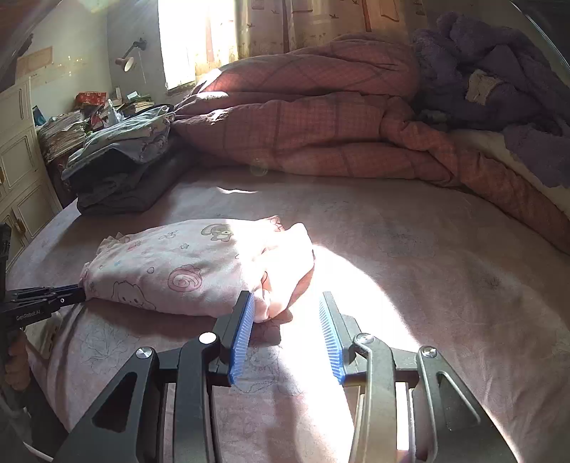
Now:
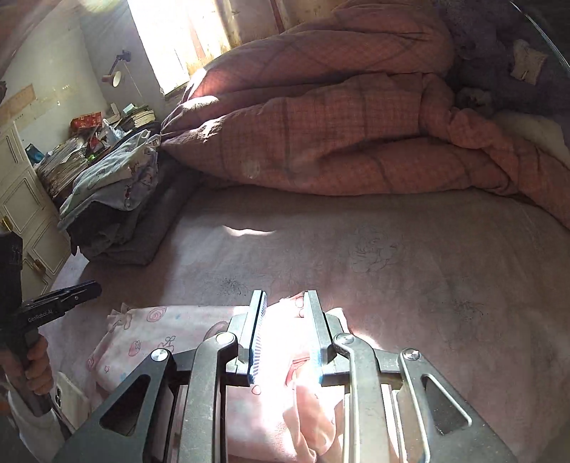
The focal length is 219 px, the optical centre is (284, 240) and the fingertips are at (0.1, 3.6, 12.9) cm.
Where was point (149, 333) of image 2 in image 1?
[150, 236]
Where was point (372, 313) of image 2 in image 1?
[327, 233]
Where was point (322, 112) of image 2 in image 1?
[306, 114]
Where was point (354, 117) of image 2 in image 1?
[329, 120]
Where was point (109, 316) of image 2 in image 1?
[104, 240]
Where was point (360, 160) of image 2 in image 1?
[329, 150]
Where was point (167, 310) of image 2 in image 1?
[167, 225]
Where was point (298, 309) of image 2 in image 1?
[271, 223]
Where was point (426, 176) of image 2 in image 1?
[379, 166]
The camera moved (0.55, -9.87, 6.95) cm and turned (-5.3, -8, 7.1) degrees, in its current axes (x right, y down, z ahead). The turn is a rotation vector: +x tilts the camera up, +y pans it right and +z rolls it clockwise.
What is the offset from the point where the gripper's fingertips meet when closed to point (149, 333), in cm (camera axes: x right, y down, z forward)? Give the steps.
Match in image 1: (150, 236)
Lens distortion: too large to triangulate
Depth ≈ 16.8 cm
Right of the camera ≈ -13.0 cm
Down from the camera ≈ 9.0 cm
From the fingertips = (right, down, depth) - fingertips = (-13.0, 9.0, 16.8) - (0.1, 3.6, 12.9) = (-13.1, 5.4, 3.9) cm
Between the fingers? no
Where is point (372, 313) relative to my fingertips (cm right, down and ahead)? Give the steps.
Match in image 1: (327, 233)
Lens distortion: too large to triangulate
Depth ≈ 16.4 cm
Right of the camera ≈ 7.3 cm
Down from the camera ≈ 6.1 cm
From the fingertips = (right, down, depth) - fingertips = (7.3, 6.1, 16.4) - (0.1, 3.6, 12.9) = (7.2, 2.5, 3.5) cm
Between the fingers? no
